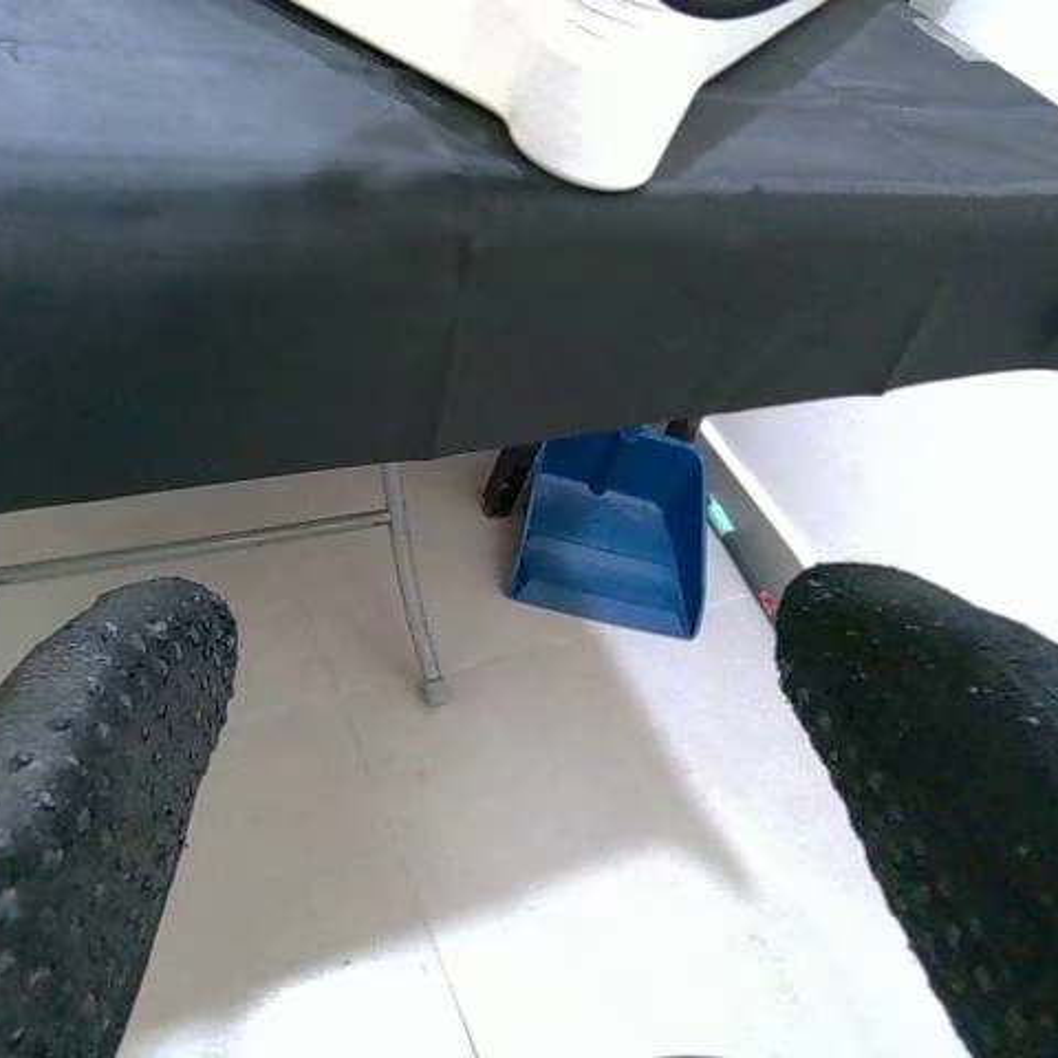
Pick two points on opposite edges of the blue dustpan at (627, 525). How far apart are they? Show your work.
Physical size ≈ 21.1 cm
Endpoints: (524, 507), (706, 540)
Size in the image = √((706 − 524)² + (540 − 507)²) = 185 px
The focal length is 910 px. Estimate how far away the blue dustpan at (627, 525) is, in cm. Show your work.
Distance from the camera = focal length × physical size / size in the image = 910 × 21.1 / 185 = 103.8 cm
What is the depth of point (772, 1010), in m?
0.864
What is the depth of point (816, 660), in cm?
9.4
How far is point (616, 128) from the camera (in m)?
0.301
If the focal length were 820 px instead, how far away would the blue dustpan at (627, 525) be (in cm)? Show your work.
Distance from the camera = focal length × physical size / size in the image = 820 × 21.1 / 185 = 93.5 cm
